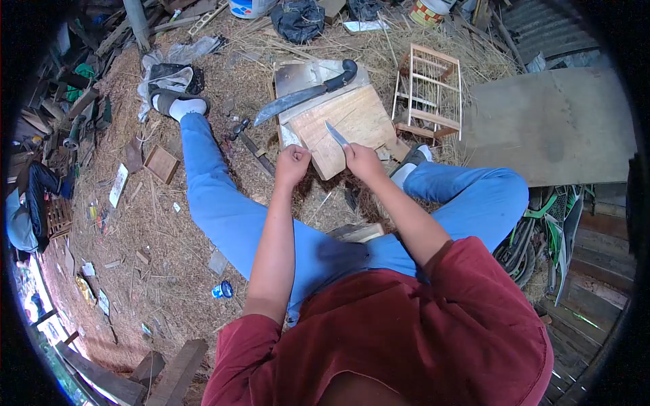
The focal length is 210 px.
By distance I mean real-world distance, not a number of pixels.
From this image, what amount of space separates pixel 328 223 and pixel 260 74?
2.147 ft

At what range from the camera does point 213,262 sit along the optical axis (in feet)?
2.396

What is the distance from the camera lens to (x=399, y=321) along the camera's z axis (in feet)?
0.660

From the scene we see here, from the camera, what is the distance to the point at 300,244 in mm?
467

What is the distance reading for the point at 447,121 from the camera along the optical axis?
58.6 cm

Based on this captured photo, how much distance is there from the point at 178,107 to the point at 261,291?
73.8 cm

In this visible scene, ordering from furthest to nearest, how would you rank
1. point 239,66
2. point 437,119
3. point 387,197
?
point 239,66
point 437,119
point 387,197

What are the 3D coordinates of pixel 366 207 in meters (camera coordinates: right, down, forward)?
(0.154, 0.006, 0.773)

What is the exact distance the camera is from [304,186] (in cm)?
74.5

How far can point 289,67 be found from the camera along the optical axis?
506 millimetres

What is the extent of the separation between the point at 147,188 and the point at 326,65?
34.97 inches

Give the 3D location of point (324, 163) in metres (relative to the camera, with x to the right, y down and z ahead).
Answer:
(-0.005, -0.114, 0.552)

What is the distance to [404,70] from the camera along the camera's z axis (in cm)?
74.2

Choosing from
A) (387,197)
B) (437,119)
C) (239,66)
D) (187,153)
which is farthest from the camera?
(239,66)

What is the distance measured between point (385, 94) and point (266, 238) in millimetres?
770

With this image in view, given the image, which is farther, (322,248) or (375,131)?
(375,131)

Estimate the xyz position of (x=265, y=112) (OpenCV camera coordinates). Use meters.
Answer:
(-0.163, -0.254, 0.510)

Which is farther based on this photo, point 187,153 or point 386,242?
point 187,153

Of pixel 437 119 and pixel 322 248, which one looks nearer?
pixel 322 248

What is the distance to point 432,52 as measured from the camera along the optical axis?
551mm

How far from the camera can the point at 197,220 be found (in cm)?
45.2

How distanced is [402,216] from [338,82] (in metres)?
0.436

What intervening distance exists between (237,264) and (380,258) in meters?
0.344
